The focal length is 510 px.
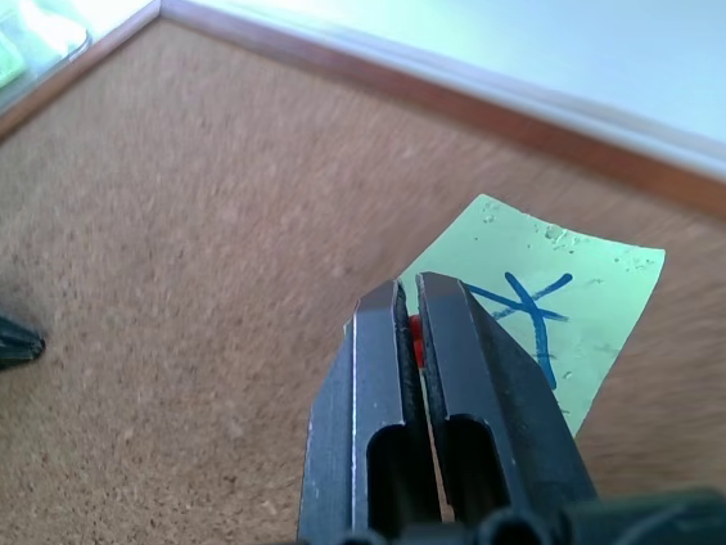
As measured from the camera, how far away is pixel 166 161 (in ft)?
0.742

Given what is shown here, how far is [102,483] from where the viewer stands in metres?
0.154

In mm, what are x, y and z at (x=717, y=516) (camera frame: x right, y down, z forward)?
(30, 21, 43)

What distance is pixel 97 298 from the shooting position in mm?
191

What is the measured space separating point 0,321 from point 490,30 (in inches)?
9.84

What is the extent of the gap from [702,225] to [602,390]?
7.2 centimetres

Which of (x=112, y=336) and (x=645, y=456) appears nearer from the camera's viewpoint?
(x=645, y=456)

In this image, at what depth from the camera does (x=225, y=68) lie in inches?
10.11

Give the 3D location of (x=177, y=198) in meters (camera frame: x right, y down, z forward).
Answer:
(-0.078, -0.031, 0.213)

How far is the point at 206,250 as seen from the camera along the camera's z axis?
0.196 metres

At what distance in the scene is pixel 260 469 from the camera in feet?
0.492

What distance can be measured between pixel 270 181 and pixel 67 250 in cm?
8.8

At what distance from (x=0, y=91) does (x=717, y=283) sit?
1.149 ft

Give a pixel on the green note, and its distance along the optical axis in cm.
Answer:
(549,306), 16.4 cm

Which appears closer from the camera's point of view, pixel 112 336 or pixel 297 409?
pixel 297 409

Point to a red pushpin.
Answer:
(418, 342)

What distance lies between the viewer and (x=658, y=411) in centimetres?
14.3

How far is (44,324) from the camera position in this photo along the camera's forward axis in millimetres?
189
